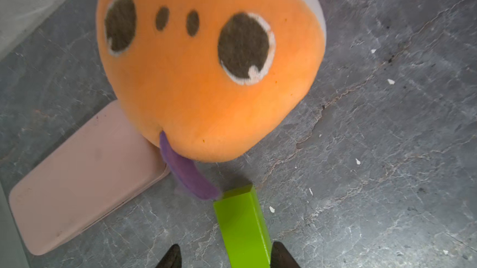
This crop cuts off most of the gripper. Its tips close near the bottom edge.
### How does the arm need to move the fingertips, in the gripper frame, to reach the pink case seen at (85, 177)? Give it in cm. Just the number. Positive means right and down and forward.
(-11.6, -0.1, 6.6)

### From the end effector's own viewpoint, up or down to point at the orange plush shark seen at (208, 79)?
up

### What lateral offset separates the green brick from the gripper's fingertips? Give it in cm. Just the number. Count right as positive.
1.0

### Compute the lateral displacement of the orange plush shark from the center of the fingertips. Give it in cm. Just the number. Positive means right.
-0.7

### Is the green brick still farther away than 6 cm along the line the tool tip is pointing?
no

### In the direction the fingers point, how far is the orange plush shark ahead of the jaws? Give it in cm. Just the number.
1.5

